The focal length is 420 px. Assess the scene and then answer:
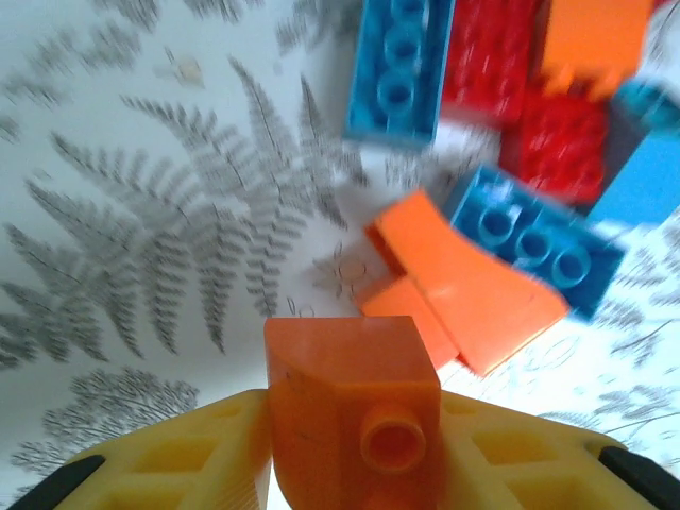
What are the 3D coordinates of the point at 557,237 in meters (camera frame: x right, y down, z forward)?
(0.080, -0.007, 0.153)

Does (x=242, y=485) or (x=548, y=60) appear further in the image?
(x=548, y=60)

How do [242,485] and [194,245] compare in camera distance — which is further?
[194,245]

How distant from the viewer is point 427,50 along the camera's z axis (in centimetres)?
14.6

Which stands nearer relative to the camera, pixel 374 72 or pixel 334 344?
pixel 334 344

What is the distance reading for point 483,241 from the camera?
0.145 m

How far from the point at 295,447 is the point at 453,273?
78 millimetres

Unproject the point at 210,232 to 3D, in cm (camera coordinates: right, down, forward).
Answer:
(-5.1, -0.9, 15.9)

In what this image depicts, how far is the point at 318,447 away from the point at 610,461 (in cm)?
4.6

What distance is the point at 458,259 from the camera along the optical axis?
13.5 cm

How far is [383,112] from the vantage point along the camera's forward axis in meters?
0.146

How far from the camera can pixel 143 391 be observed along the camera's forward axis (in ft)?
0.513

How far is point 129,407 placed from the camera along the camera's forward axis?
0.511ft

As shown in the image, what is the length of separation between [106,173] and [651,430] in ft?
0.805

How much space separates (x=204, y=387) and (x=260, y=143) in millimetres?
96

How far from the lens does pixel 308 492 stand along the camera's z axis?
78mm

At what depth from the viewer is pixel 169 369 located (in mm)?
157

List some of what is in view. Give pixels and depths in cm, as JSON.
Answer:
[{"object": "orange brick", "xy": [345, 372], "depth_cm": 7.3}, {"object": "blue brick", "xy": [398, 64], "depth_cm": 14.5}]
